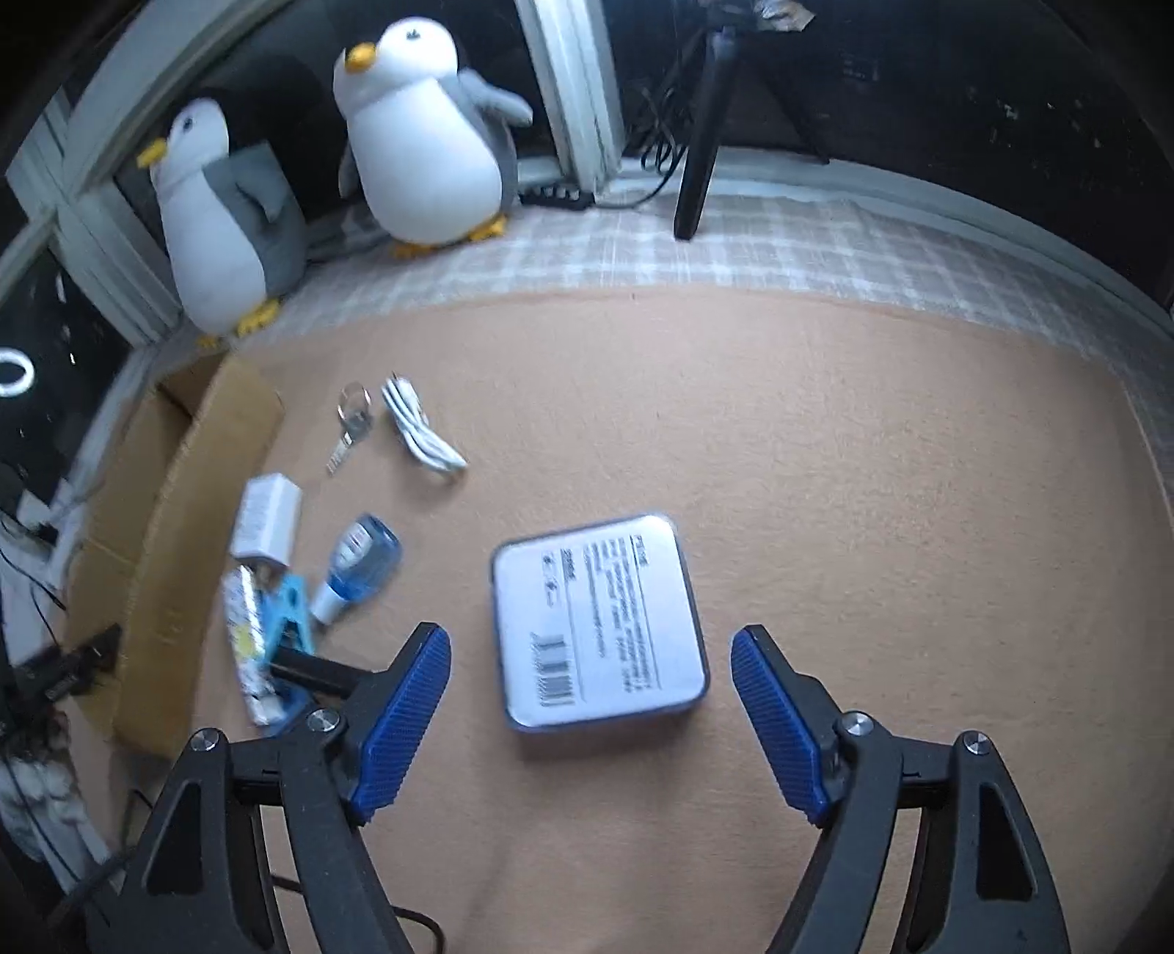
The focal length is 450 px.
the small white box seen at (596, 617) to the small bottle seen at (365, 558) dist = 4.3 in.
